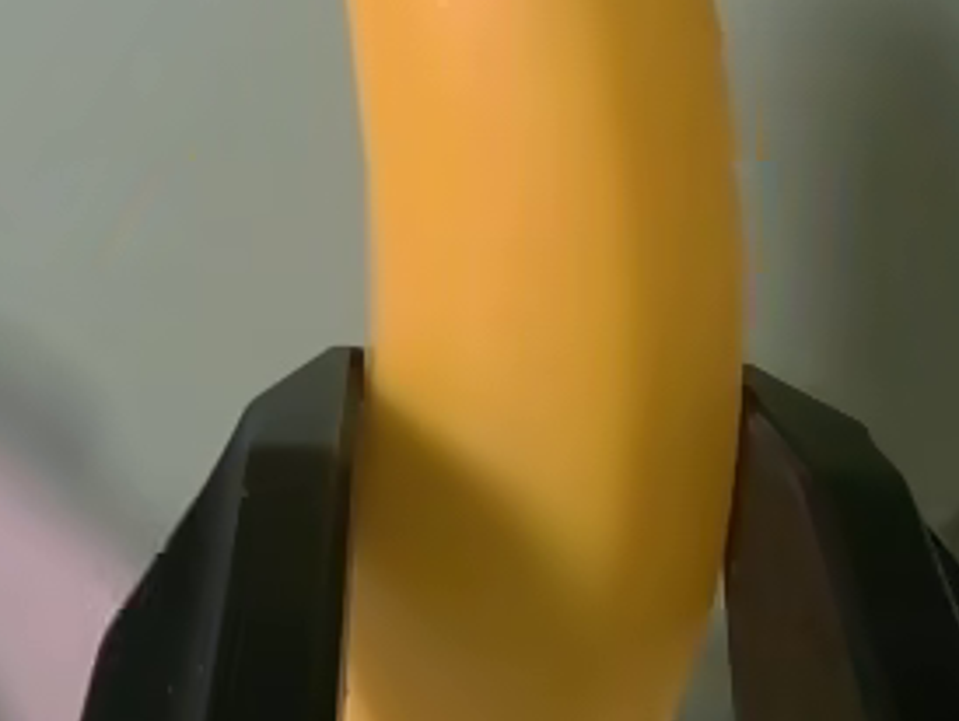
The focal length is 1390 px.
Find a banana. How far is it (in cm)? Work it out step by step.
Location: (540, 484)
Edge pixels: (374, 245), (741, 244)
Size in the image = sqrt((741 - 374)^2 + (245 - 244)^2) = 367 px
Real size: about 2.9 cm
Depth = focal length * real size / size in the image = 1390 * 2.9 / 367 = 11.0 cm
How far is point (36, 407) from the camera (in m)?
0.227
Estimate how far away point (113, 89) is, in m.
0.206
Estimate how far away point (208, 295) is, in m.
0.208
